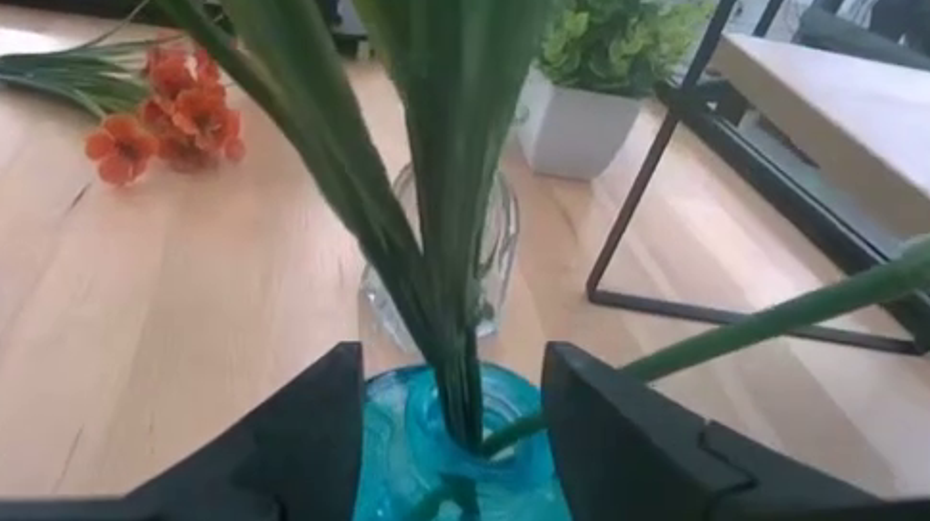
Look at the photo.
Operator: How far should the jaws open to grab the big orange bloom @ (123, 146)?
Options: 2.0 cm | 1.2 cm | 0.7 cm | 3.3 cm
Robot: 3.3 cm
